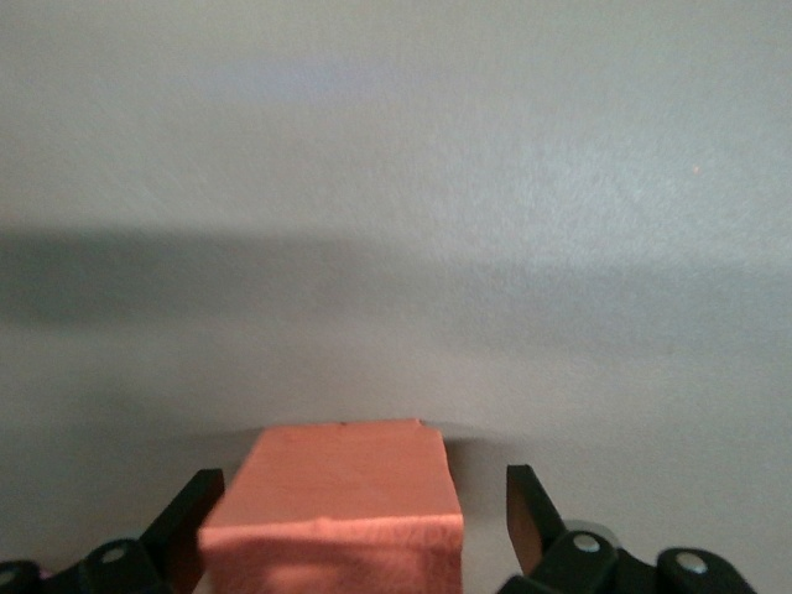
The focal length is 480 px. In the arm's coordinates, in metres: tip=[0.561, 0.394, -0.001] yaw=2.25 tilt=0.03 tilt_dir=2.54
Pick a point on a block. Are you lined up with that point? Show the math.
Block: pixel (334, 507)
Going straight down, the gripper lands at: (367, 473)
Offset right in the image ≈ -0.006 m
Offset up in the image ≈ 0.016 m (as if seen from straight overhead; perspective puts the point's pixel below the landing spot)
Image right, in the arm's axes = (cos(yaw), sin(yaw)) = (cos(2.25), sin(2.25)) = (-0.628, 0.778)
Image up, in the arm's axes = (-sin(yaw), cos(yaw)) = (-0.778, -0.628)
Move = offset right × image right + offset up × image up = -0.006 × (-0.628, 0.778) + 0.016 × (-0.778, -0.628) = (-0.009, -0.015) m
Target = tip + move = (0.561, 0.394) + (-0.009, -0.015) = (0.552, 0.379) m
Distance to move = √((-0.009)² + (-0.015)²) = 0.017 m
Lined up (within 0.02 m)? 0.017 < 0.02, so yes
